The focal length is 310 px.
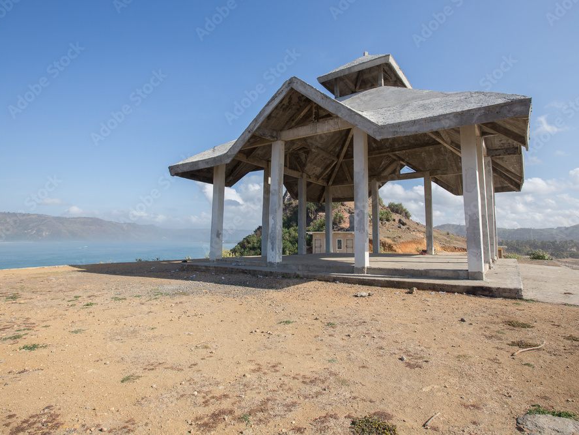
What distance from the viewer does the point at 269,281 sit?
9.87 m

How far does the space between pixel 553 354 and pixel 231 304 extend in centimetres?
565

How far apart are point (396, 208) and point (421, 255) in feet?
126

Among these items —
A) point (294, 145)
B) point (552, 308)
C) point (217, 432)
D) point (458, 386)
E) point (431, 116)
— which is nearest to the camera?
point (217, 432)

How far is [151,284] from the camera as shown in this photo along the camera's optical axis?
10153 mm

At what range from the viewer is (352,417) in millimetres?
2534

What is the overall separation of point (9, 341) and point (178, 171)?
32.4ft

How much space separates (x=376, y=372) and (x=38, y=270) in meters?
17.3

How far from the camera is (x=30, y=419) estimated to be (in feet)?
8.74

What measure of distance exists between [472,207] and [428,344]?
494 centimetres

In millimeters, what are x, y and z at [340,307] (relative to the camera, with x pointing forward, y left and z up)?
(6396, -1068, -1876)

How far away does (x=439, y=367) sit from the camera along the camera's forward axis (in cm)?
344

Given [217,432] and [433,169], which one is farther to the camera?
[433,169]

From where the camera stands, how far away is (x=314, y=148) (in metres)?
15.2

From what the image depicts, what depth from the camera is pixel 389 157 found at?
648 inches

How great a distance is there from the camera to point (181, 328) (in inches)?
206

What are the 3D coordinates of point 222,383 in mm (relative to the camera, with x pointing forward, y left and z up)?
(3233, 694, -1722)

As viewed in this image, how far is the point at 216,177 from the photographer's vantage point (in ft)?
45.3

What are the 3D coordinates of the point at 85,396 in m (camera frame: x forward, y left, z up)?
(3.04, 1.96, -1.72)

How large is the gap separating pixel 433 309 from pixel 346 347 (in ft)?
9.07

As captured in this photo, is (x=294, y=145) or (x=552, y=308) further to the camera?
(x=294, y=145)

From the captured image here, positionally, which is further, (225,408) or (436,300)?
(436,300)

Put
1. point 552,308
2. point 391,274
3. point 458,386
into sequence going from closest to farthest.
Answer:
1. point 458,386
2. point 552,308
3. point 391,274
